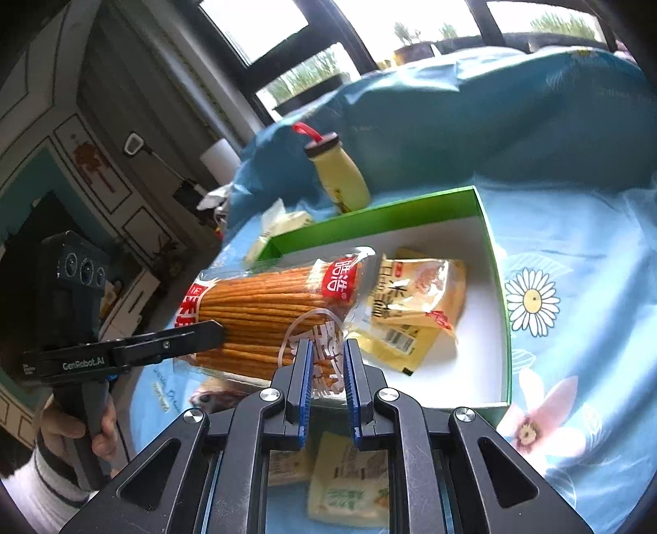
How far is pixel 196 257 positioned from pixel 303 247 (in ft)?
7.274

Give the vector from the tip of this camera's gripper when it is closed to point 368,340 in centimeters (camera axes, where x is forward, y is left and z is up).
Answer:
(9.8, -3.8, -1.8)

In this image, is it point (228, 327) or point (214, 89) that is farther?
point (214, 89)

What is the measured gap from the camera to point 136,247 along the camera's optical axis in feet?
6.218

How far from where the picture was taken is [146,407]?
1.107 ft

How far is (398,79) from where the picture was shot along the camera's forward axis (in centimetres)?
34.6

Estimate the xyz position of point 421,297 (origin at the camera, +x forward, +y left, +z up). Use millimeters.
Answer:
(200, -79, -14)

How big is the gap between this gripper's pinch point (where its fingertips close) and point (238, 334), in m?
0.060

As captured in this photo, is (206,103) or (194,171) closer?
(206,103)

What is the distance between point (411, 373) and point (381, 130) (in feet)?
1.334

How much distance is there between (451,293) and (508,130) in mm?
297

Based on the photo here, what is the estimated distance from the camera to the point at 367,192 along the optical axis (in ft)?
1.368

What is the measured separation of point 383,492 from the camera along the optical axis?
11.9 centimetres

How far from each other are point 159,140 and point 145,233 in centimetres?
106.2

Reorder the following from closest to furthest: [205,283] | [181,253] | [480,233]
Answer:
[205,283], [480,233], [181,253]

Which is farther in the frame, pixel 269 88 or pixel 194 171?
pixel 194 171

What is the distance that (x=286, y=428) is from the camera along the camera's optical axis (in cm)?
6.8

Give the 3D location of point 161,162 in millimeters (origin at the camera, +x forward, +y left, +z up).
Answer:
(1095, 925, 671)

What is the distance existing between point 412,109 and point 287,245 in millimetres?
313

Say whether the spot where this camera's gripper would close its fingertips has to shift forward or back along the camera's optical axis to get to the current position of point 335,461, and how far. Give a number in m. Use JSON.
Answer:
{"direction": "forward", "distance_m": 0.027}

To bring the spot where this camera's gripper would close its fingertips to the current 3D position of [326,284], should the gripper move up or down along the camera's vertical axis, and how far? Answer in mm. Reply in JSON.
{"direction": "up", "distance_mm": 35}

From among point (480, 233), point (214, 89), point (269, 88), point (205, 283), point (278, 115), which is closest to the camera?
point (205, 283)

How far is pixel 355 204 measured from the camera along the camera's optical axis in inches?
16.27

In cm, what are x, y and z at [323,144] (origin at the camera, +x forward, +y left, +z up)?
(35.0, 0.4, 20.9)

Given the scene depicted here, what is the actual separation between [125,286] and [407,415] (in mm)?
2502

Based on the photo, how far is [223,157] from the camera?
1.045 metres

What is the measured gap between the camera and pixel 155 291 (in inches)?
75.11
